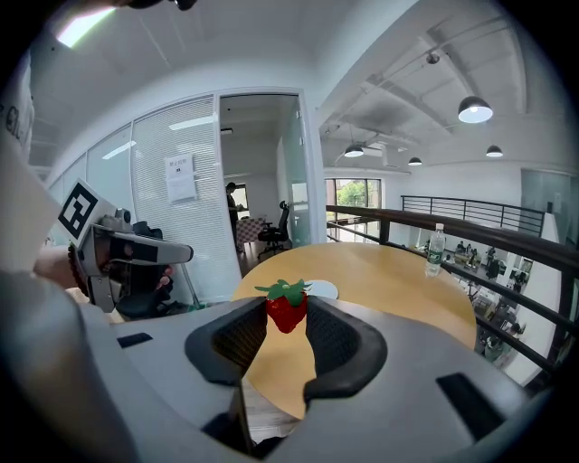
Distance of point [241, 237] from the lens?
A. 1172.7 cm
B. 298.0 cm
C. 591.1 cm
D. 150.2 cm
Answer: B
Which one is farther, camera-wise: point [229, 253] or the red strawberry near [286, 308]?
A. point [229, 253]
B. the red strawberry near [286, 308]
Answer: A
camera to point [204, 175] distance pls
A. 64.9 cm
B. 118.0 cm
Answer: B
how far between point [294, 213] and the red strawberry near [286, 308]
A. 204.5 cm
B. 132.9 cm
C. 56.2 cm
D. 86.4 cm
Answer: A
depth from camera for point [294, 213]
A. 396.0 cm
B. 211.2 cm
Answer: B
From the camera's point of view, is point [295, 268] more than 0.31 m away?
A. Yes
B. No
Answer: A
